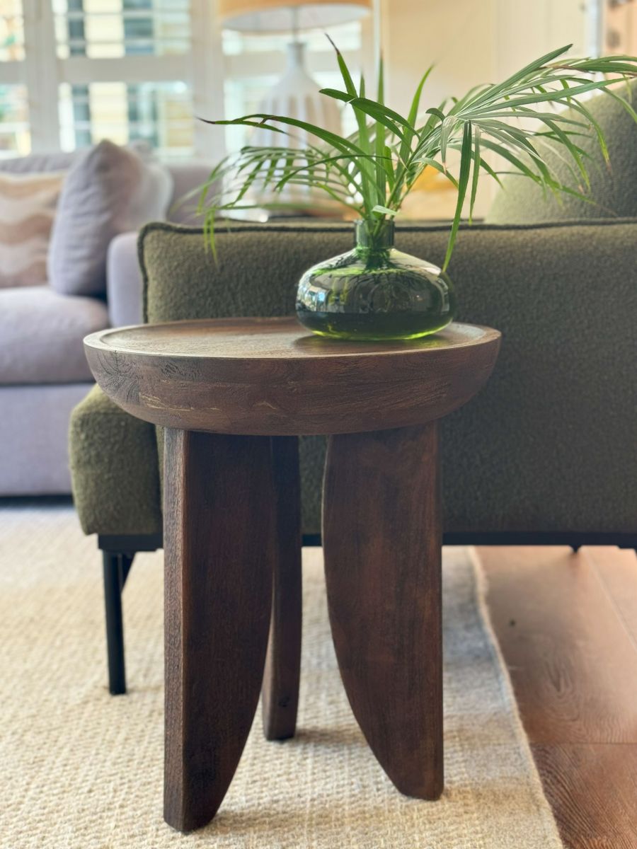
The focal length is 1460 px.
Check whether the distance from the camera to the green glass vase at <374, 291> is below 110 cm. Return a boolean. false
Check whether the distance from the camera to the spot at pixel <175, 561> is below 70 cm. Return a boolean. false
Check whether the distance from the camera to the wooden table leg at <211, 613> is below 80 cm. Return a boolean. false
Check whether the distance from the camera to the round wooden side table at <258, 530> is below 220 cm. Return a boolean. true
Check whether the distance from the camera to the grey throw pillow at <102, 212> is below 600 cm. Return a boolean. true
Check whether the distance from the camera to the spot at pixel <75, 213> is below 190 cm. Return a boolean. false
